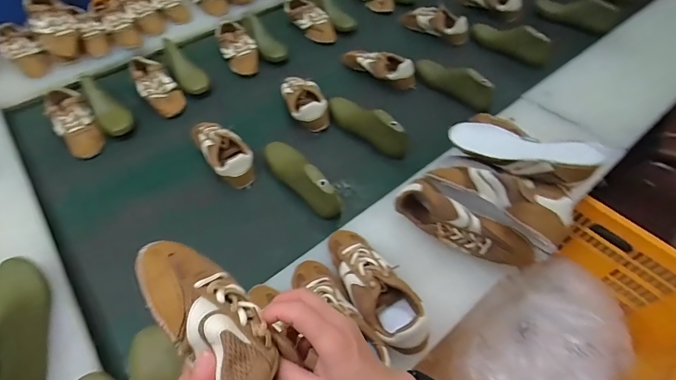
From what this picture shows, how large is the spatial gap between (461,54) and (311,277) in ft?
2.955

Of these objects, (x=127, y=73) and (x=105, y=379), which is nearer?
(x=105, y=379)

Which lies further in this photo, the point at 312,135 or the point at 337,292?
the point at 312,135

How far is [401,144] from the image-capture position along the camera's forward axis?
773 mm

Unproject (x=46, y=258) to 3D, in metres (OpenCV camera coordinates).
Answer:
(-0.523, 0.123, 0.617)

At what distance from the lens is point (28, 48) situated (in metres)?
0.947

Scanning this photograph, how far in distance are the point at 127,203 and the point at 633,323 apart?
49.51 inches

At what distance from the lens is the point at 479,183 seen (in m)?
0.565

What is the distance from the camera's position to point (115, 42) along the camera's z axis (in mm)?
1029

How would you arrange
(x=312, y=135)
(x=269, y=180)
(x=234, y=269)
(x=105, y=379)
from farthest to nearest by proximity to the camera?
(x=312, y=135) → (x=269, y=180) → (x=234, y=269) → (x=105, y=379)

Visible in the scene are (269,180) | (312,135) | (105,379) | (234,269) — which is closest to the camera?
(105,379)

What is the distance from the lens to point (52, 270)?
0.602 meters

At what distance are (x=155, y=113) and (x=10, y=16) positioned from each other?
25.57 inches

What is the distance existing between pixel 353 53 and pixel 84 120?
28.26 inches

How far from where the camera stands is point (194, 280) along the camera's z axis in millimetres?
293

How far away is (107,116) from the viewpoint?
84.8 centimetres

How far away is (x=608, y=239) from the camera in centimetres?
84.7

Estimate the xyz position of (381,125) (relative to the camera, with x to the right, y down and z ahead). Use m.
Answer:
(0.094, -0.143, 0.790)

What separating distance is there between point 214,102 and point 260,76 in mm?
154

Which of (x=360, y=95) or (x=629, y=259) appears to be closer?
(x=629, y=259)

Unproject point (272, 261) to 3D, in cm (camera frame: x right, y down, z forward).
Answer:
(-12.7, 13.8, 68.2)

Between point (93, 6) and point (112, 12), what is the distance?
6.6 centimetres

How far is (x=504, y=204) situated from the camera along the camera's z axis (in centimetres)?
53.6
